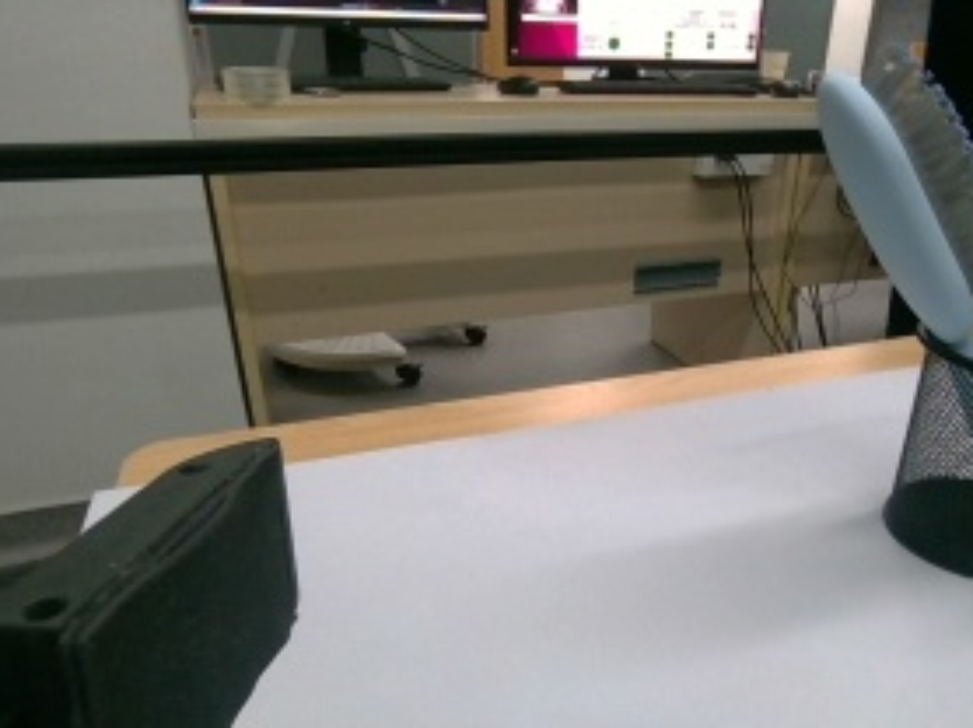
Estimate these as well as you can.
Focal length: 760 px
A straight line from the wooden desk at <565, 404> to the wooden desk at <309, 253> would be 100 cm long.
